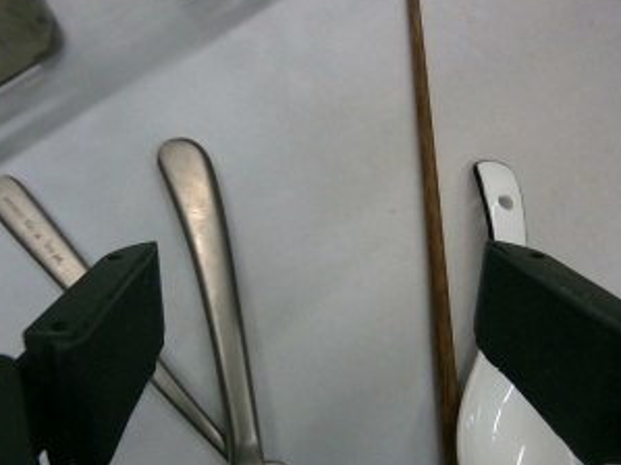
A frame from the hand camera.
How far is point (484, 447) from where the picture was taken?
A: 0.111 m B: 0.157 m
B
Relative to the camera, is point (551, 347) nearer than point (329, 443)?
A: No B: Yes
B
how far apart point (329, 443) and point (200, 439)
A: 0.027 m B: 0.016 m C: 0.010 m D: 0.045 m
D
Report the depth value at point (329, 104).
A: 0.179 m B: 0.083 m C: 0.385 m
A
